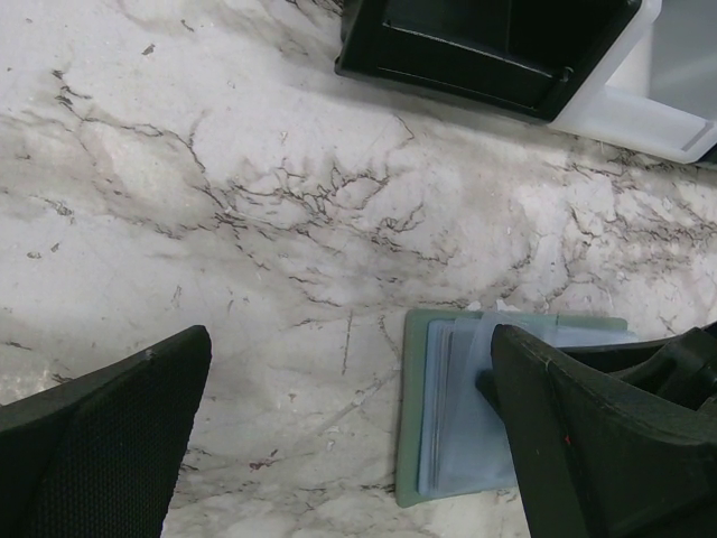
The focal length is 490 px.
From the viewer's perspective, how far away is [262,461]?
0.229 meters

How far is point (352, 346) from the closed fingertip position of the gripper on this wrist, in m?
0.097

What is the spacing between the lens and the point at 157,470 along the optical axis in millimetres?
112

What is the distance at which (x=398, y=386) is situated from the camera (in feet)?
0.838

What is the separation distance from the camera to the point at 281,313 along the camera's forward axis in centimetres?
23.0

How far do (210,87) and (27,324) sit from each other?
4.80 inches

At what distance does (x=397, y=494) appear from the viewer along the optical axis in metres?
0.256

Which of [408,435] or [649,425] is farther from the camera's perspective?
[408,435]

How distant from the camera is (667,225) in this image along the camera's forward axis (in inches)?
13.18

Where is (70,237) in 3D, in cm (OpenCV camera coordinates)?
(-11.5, -1.3, 19.6)

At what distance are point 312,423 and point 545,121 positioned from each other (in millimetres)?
193

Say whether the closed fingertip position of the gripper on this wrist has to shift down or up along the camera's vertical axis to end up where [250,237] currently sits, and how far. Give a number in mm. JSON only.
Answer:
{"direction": "up", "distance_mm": 35}

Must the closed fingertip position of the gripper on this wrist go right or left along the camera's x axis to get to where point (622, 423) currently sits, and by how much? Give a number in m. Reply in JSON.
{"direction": "right", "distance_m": 0.043}

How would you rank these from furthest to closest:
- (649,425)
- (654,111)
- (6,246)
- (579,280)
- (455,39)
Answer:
(579,280)
(654,111)
(455,39)
(6,246)
(649,425)

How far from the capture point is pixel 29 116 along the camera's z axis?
19.0 cm

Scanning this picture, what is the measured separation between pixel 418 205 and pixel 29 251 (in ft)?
0.572

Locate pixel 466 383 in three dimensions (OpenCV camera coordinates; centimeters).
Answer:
(6.0, 6.3, 26.4)

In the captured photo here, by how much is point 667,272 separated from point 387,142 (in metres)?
0.233

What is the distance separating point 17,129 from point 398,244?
169 millimetres

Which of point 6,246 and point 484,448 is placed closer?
point 6,246

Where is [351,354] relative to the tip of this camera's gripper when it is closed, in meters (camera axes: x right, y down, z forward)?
(-0.001, 0.023, 0.095)

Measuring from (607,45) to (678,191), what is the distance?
17.2 centimetres

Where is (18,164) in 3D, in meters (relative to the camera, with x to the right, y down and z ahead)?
(-0.130, -0.040, 0.189)

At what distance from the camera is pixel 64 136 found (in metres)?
0.195

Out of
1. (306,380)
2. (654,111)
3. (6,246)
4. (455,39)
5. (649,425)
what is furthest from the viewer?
(654,111)

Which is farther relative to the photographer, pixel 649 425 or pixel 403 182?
pixel 403 182

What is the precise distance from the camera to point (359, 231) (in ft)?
0.802
